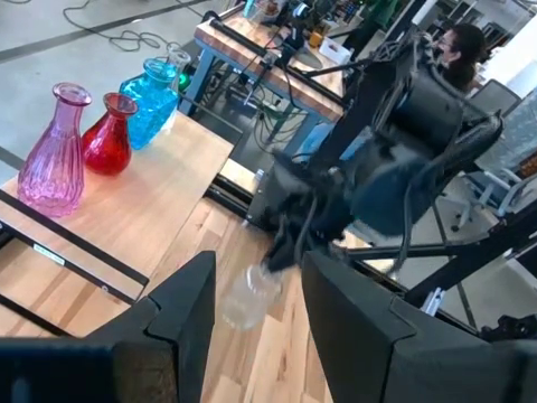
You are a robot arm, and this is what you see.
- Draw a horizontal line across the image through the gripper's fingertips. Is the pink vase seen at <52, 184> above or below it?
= Above.
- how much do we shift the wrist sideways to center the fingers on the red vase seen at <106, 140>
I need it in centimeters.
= 17.2 to the left
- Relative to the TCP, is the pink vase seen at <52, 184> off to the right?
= Nope.
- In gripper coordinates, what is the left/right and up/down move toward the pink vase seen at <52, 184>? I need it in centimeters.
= 20.5 to the left; 5.7 down
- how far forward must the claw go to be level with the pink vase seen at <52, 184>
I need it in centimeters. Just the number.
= 27.6
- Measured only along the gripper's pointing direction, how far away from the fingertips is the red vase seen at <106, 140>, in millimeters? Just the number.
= 370
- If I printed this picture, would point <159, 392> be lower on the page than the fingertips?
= Yep.
